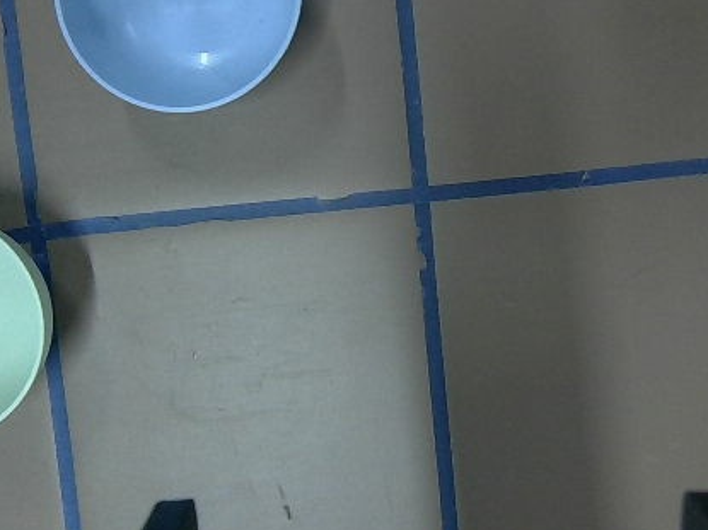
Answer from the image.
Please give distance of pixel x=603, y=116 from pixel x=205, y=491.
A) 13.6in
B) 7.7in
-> A
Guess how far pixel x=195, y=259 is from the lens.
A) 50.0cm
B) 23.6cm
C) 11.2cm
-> A
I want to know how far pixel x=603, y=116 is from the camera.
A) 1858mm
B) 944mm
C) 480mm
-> C
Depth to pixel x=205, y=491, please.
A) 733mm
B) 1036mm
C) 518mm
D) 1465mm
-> C
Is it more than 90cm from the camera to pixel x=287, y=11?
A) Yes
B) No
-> B
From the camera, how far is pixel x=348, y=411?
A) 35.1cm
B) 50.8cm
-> B
